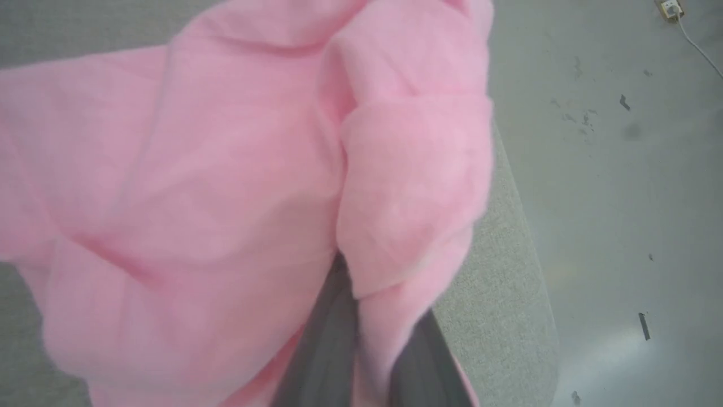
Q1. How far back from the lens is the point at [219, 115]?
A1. ~13.5cm.

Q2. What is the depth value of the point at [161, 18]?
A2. ~14.5cm.

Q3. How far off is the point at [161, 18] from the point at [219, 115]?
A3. ~7.0cm.

